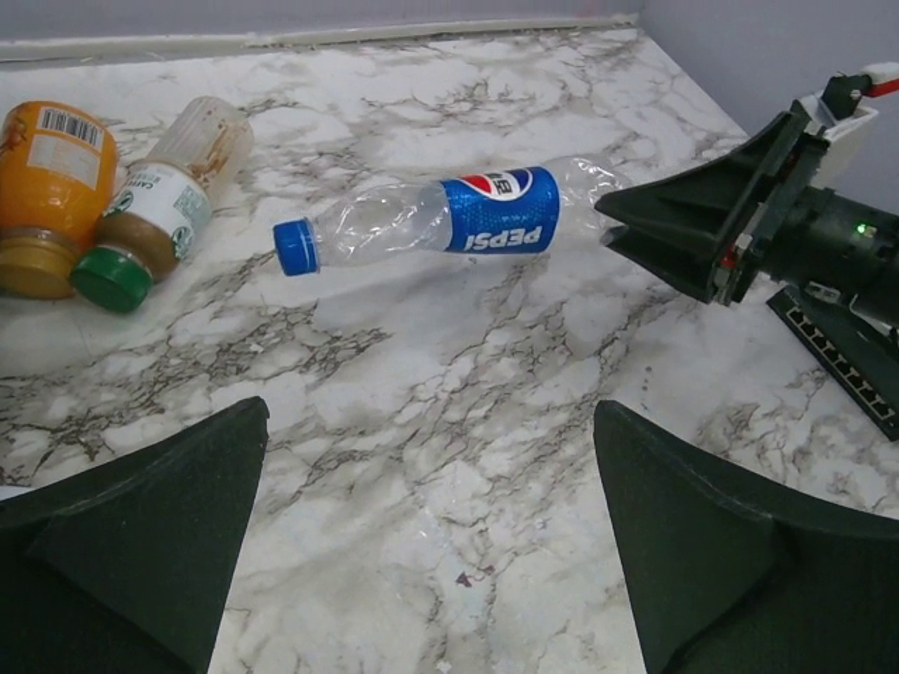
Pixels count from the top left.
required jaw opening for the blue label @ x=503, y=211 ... 5.0 cm
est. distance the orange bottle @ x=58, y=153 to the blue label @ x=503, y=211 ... 27.4 cm
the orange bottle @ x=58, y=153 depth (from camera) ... 33.1 cm
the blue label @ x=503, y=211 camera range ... 34.2 cm
